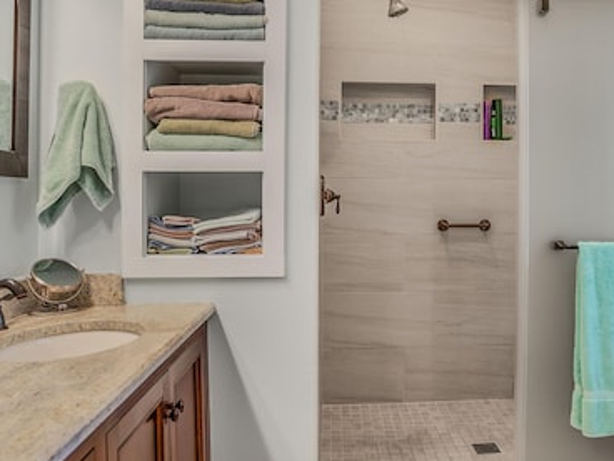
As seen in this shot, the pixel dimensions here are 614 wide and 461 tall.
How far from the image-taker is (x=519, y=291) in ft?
6.33

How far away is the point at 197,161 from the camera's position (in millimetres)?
1795

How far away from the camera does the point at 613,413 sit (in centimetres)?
178

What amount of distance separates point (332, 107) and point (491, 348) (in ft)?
5.41

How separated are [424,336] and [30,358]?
2.08m

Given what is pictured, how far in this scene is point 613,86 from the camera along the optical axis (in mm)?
1878

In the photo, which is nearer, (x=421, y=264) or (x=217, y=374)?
(x=217, y=374)

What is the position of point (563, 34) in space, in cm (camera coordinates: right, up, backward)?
(95, 73, -188)

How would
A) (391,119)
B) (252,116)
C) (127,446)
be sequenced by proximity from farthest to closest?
1. (391,119)
2. (252,116)
3. (127,446)

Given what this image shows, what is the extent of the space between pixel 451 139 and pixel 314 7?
139cm

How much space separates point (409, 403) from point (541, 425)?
1.17m

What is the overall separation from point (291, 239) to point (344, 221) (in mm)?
1197

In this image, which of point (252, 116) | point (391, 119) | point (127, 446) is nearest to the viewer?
point (127, 446)

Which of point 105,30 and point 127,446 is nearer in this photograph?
point 127,446

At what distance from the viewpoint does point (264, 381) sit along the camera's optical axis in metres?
1.85

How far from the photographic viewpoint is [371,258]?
3.01 m

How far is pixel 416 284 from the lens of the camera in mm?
3018

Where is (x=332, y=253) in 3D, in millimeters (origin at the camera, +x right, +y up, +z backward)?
(156, -128, -3015)

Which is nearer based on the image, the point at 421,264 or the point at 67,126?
the point at 67,126

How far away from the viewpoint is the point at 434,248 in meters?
3.00

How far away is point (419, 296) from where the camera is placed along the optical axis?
3.02 meters

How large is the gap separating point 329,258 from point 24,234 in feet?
5.14

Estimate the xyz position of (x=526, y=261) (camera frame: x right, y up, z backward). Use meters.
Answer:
(0.82, -0.12, -1.90)
